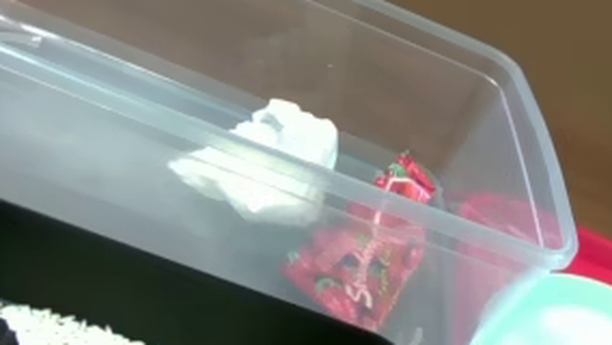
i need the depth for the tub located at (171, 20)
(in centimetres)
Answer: 41.6
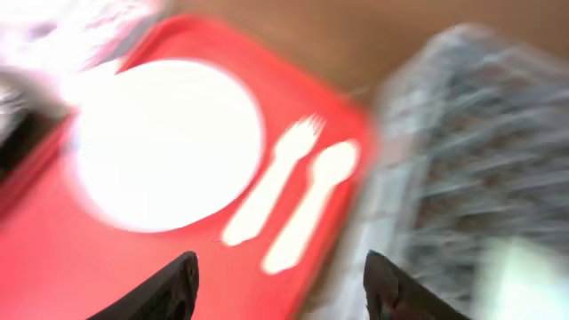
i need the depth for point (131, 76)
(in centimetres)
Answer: 33.3
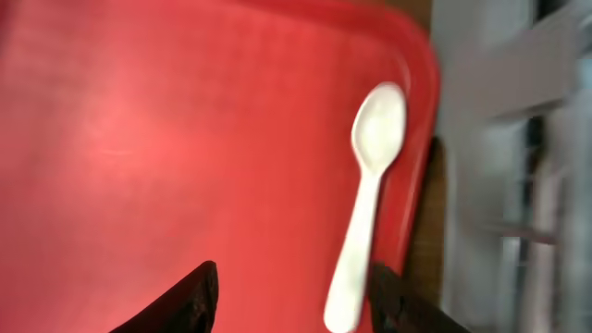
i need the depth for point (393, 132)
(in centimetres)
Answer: 19.1
